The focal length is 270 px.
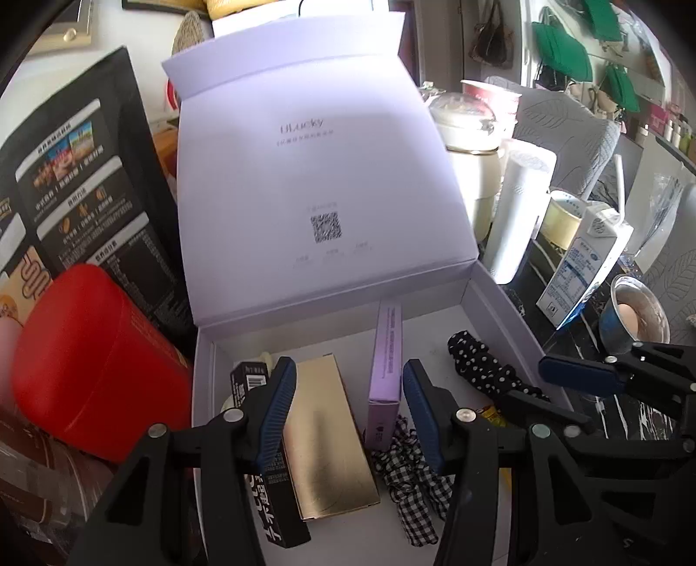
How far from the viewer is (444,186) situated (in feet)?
0.614

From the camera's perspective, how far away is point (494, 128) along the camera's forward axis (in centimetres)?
16.9

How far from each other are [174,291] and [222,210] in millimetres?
80

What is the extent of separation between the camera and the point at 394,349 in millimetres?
139

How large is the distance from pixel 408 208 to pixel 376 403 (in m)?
0.137

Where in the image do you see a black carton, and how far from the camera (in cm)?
(278, 500), 11.1 cm

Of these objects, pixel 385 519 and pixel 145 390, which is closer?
pixel 145 390

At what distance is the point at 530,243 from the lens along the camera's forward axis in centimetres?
28.5

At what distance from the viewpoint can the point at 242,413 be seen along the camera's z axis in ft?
0.253

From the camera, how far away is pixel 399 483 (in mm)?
124

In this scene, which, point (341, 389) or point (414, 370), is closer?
point (414, 370)

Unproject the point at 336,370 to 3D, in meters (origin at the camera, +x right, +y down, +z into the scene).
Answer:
(-0.007, 0.048, 0.163)

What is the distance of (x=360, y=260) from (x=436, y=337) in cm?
9.4

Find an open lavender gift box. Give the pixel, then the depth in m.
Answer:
(500, 314), 0.176 m

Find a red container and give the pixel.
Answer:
(87, 370)

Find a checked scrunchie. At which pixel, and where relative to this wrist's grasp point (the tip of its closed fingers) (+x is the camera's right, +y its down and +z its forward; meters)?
[409, 479], offset (0.036, 0.072, -0.006)

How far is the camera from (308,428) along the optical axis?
0.140 meters

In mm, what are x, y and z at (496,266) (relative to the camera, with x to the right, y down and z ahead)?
(150, -28, 237)

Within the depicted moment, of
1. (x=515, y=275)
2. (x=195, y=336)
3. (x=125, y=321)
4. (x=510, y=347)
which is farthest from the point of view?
(x=515, y=275)

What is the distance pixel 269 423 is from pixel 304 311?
113mm

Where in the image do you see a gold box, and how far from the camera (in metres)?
(326, 435), 0.137 metres

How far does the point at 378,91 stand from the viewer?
0.185m
